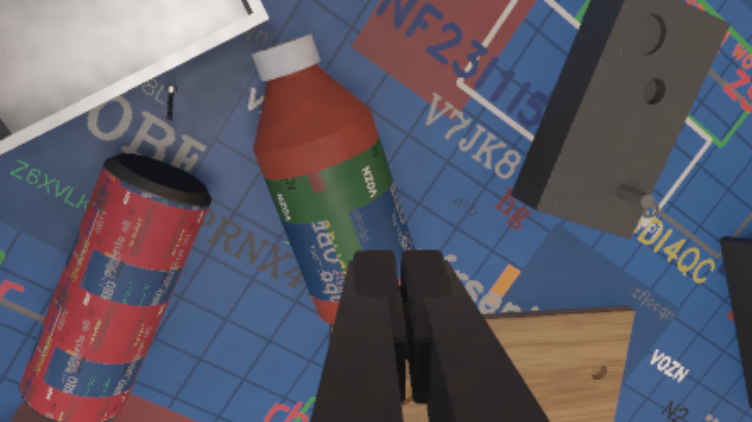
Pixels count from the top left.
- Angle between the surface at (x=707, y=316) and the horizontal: 0°
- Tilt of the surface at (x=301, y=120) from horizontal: 34°
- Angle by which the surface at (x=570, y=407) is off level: 0°
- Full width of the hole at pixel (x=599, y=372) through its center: 1.2 centimetres
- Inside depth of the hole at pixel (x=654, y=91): 0.8 centimetres
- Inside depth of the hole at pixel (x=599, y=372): 0.7 centimetres
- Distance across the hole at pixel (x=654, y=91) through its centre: 1.4 centimetres
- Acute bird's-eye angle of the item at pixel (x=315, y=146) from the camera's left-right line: 72°
